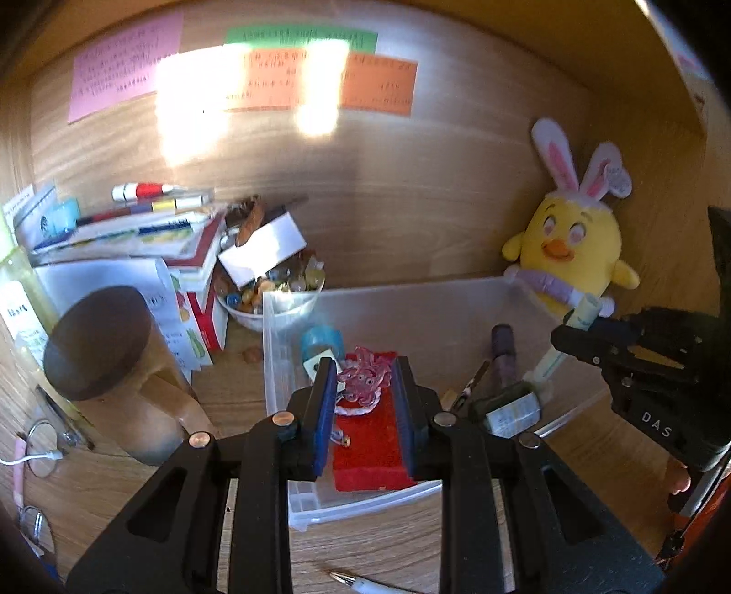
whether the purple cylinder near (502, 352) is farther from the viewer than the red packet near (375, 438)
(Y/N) Y.
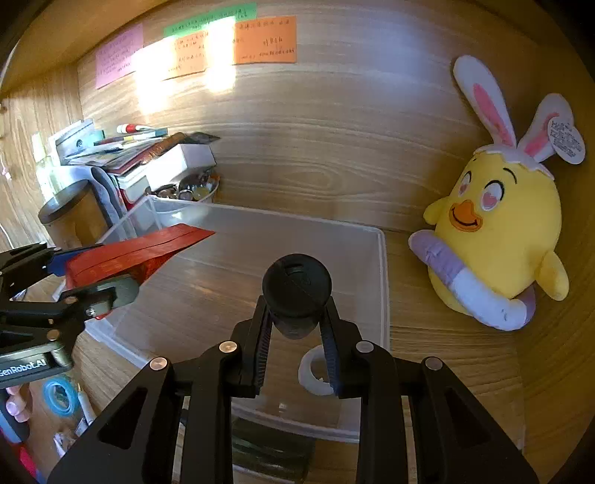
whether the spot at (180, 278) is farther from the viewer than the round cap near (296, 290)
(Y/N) Y.
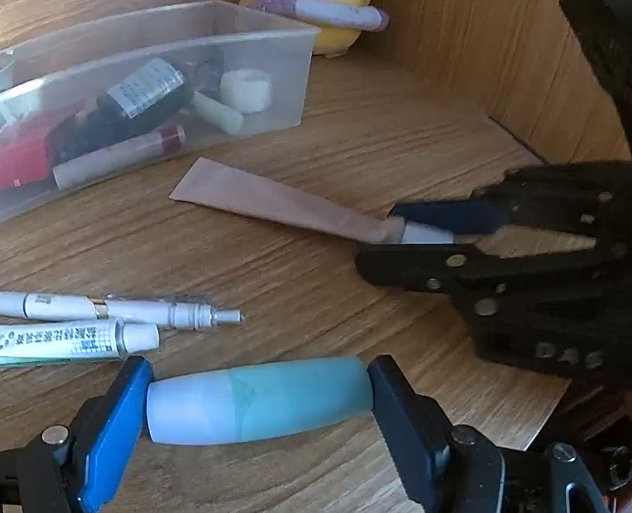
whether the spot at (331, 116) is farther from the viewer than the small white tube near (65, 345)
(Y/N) Y.
